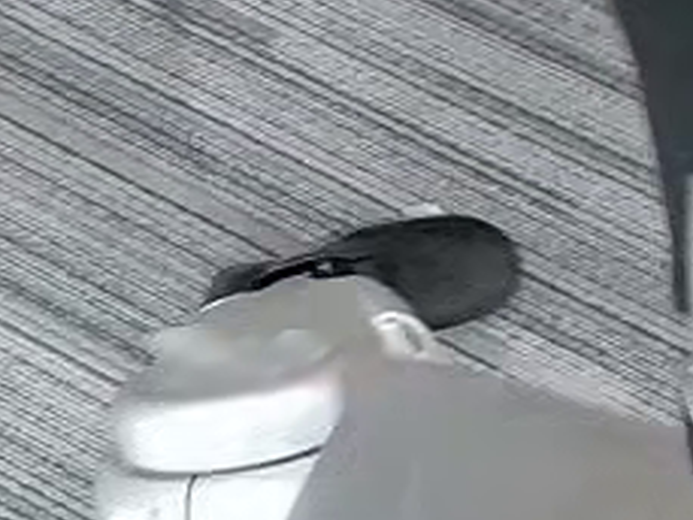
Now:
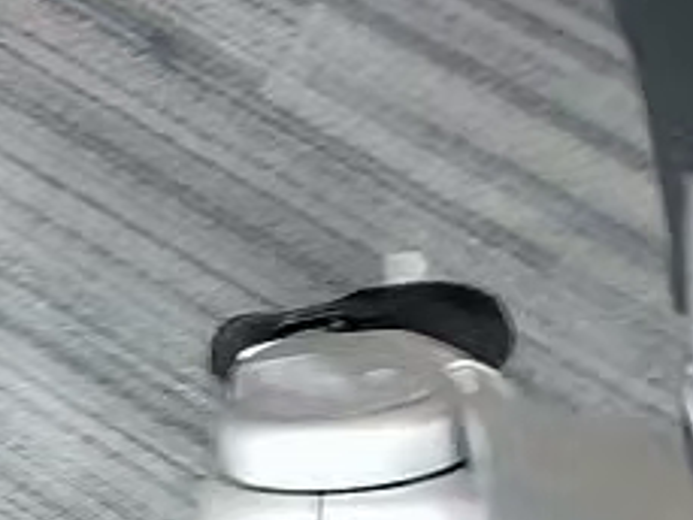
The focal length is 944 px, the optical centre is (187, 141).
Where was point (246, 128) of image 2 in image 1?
[259, 88]
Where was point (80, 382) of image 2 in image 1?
[102, 350]
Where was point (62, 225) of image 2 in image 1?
[78, 192]
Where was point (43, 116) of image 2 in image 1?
[54, 85]
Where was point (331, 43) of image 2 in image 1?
out of view
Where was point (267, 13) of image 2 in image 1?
out of view
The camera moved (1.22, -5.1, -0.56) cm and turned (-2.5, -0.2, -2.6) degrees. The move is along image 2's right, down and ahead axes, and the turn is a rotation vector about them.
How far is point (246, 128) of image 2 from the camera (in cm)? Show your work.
Match in image 1: (259, 88)
Lens distortion: small
With the camera's turn undone = (259, 88) rotated by (2.5, 0.2, 2.6) degrees = (266, 50)
Disparity in y = 50 - 128 = -78 px
Pixels from centre = 50 - 141 = -91 px
Depth = (focal length × move down - pixels from centre × move ahead) / disparity = (944 × (-5.1) - (-91) × (-0.56)) / (-78) = (-4814.4 - 50.96) / (-78) = -4865.36 / (-78) = 62.4 cm
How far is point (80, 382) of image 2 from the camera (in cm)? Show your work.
Match in image 1: (102, 350)
Lens distortion: small
With the camera's turn undone = (102, 350) rotated by (2.5, 0.2, 2.6) degrees = (98, 303)
Disparity in y = 303 - 382 = -79 px
Pixels from centre = 303 - 141 = 162 px
Depth = (focal length × move down - pixels from centre × move ahead) / disparity = (944 × (-5.1) - 162 × (-0.56)) / (-79) = (-4814.4 - (-90.72)) / (-79) = -4723.68 / (-79) = 59.8 cm
